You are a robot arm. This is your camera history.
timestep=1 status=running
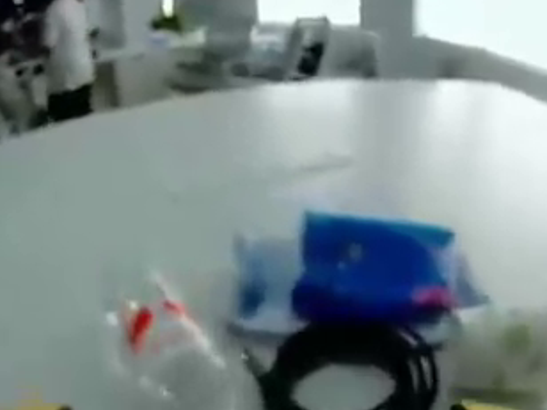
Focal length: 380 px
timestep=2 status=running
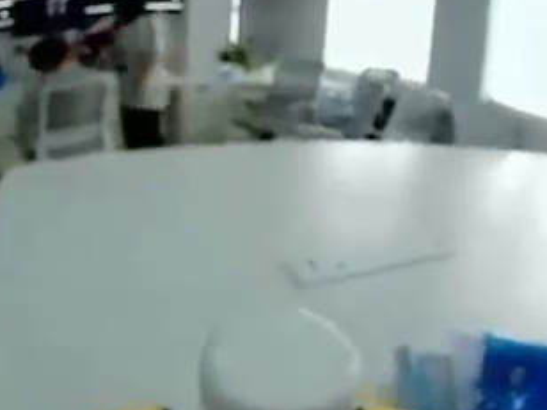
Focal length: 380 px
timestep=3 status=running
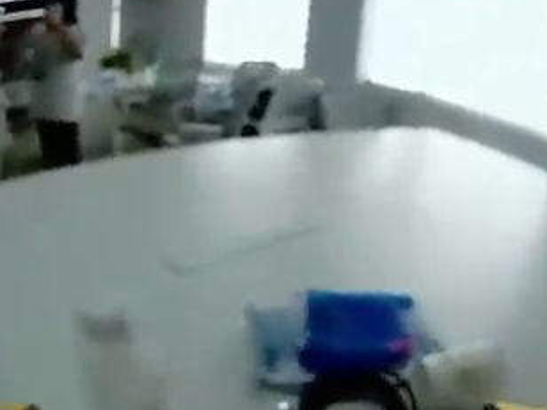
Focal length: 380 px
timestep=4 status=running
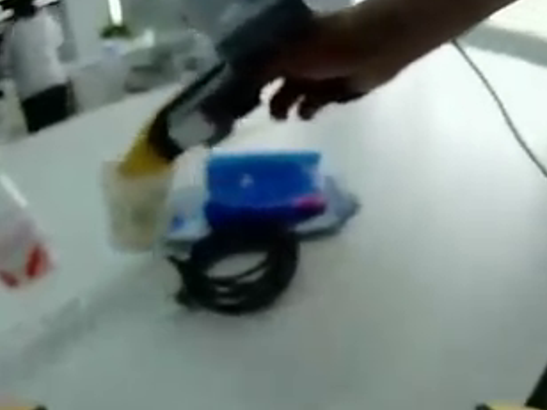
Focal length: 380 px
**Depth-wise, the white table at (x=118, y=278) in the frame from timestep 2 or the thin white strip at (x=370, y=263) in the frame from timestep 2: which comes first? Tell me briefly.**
The white table is closest.

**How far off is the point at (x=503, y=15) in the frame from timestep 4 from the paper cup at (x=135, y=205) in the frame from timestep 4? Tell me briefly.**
Best guess: 2.523 m.

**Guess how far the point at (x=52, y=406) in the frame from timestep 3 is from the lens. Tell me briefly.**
Depth: 0.272 m.

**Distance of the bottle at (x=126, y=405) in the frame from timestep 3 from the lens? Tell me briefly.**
Its depth is about 0.177 m.

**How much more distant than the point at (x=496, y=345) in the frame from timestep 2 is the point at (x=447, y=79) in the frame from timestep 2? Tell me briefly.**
Roughly 2.529 m.

